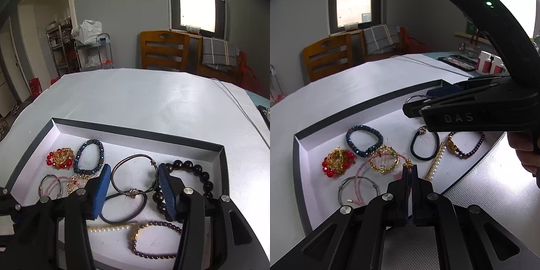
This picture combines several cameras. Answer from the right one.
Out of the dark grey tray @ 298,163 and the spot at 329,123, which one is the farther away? The farther one is the spot at 329,123.
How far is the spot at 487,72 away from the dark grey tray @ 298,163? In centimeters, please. Around 59.8 cm.
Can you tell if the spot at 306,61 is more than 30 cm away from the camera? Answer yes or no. Yes.
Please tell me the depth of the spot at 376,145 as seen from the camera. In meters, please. Around 0.182 m.
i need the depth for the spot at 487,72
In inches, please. About 16.1 in.
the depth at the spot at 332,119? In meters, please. 0.182 m or so.
